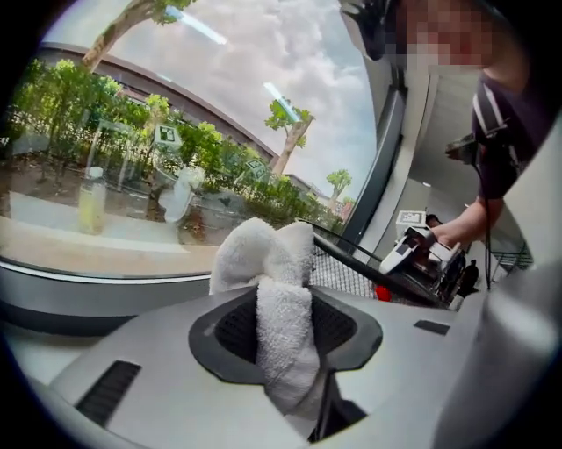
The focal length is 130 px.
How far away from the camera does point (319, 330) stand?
73 mm

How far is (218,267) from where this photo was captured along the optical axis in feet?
0.303

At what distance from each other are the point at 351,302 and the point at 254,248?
0.237 ft

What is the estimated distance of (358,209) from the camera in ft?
3.203

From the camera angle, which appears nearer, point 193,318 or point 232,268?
point 193,318

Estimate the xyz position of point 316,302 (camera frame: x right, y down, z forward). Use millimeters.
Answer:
(22, 51, 77)

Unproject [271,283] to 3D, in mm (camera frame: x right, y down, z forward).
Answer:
(-7, 40, 84)

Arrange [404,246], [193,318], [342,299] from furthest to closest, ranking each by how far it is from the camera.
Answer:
1. [404,246]
2. [342,299]
3. [193,318]

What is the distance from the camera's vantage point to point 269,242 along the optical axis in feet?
0.309

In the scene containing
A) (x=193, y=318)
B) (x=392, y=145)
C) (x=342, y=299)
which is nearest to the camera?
(x=193, y=318)

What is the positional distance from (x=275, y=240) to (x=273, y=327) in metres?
0.059

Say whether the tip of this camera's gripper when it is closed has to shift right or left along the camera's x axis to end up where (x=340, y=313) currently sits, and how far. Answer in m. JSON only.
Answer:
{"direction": "right", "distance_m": 0.022}

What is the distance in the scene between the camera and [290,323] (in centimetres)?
7.2

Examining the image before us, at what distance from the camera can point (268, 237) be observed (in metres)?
0.095

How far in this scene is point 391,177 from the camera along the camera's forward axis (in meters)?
1.555

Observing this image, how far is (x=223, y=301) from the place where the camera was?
0.066 m

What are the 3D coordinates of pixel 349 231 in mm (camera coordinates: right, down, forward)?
(535, 69, 1008)

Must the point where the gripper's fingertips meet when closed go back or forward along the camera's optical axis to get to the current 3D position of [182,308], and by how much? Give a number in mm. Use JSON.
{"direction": "back", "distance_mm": 57}

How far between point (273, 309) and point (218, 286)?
49 mm

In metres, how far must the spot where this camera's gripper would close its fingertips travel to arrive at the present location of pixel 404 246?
0.248

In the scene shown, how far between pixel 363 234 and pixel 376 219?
275 millimetres

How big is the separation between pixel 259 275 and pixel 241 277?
0.014 metres

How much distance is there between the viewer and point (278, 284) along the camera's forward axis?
8.2 centimetres

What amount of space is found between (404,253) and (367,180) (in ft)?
3.161

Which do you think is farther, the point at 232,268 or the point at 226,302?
the point at 232,268

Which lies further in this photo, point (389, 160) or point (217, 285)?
point (389, 160)

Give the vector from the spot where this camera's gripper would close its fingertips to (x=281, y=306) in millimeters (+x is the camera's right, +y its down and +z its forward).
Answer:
(-9, -2, -35)
